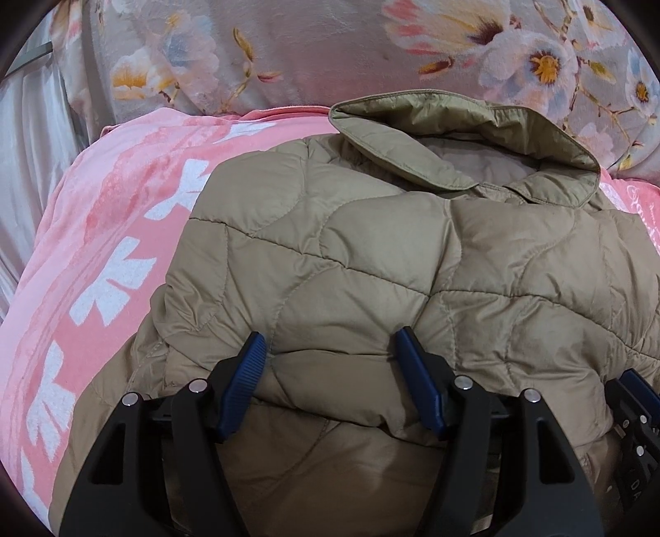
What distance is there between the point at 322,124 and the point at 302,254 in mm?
296

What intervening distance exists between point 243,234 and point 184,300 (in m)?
0.053

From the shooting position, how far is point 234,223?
0.494 ft

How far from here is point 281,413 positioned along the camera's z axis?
0.327 ft

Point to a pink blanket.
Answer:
[103,264]

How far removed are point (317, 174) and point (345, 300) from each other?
103 millimetres

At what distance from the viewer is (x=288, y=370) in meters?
0.106

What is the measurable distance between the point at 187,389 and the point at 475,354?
112 millimetres

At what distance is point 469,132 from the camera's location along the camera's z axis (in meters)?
0.200

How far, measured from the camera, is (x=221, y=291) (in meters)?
0.129

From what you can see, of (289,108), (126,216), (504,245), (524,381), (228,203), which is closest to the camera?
(524,381)

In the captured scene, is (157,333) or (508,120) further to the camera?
(508,120)

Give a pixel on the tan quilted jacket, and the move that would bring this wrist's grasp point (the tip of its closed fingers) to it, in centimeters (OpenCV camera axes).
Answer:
(371, 256), offset (2.1, -4.1, -0.4)

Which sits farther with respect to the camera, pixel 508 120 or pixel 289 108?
pixel 289 108

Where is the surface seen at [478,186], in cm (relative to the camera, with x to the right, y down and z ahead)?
(11.3, -6.2, 16.2)

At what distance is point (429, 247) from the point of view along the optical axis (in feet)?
0.423

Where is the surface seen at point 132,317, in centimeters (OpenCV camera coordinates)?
(-16.3, 4.0, 16.1)

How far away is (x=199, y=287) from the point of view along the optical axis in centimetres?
13.0

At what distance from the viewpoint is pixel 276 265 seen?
0.132m
